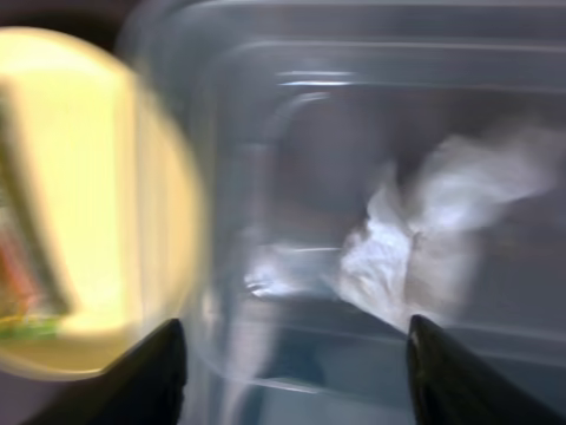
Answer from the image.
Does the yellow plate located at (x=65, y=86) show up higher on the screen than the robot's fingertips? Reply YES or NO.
YES.
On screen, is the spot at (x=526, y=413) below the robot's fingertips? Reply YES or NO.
YES.
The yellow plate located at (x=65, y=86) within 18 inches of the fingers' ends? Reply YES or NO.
YES.
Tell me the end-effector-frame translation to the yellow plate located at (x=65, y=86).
Left: 4.9 inches / up: 1.8 inches / forward: 5.8 inches.
